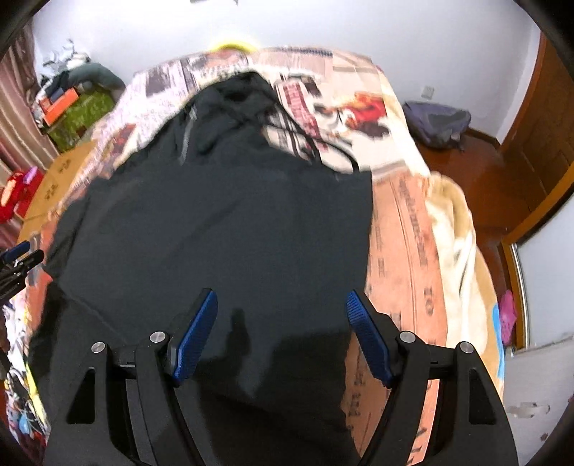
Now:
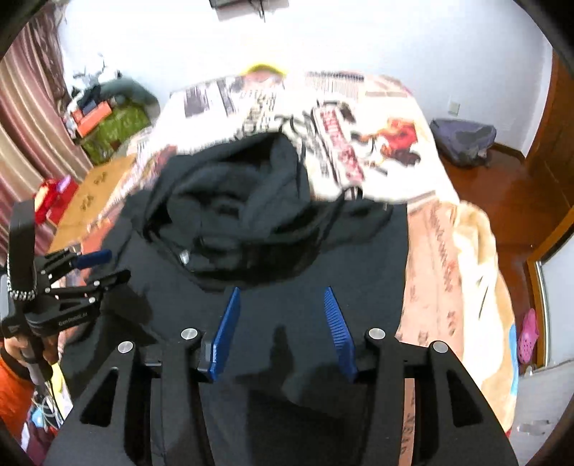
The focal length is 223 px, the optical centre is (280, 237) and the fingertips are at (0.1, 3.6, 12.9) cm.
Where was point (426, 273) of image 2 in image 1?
[396, 245]
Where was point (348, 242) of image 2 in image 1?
[307, 213]
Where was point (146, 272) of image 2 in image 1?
[103, 256]
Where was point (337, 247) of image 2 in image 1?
[295, 218]
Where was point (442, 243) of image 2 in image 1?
[413, 213]
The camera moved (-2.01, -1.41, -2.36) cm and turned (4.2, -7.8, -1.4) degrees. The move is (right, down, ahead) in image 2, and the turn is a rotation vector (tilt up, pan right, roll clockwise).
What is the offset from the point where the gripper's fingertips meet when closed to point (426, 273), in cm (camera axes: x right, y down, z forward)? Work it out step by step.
In image 1: (396, 245)
Lens distortion: too large to triangulate
Depth by eye ≈ 18.5 cm
Right of the camera ≈ 14.5 cm
Down from the camera ≈ 3.6 cm
From the fingertips = (right, down, depth) − fingertips = (14.5, 3.6, 18.5) − (0.1, 3.6, 12.9) = (14.4, 0.0, 5.6) cm
Would closing now pinch that exact spot? no
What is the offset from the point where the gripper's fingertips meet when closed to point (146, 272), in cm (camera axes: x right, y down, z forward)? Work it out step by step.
In image 1: (103, 256)
Lens distortion: too large to triangulate
Depth by eye ≈ 26.5 cm
Right of the camera ≈ -18.7 cm
Down from the camera ≈ 4.8 cm
From the fingertips = (right, down, depth) − fingertips = (-18.7, 4.8, 26.5) − (0.1, 3.6, 12.9) = (-18.8, 1.2, 13.6) cm
Would closing now pinch that exact spot? no
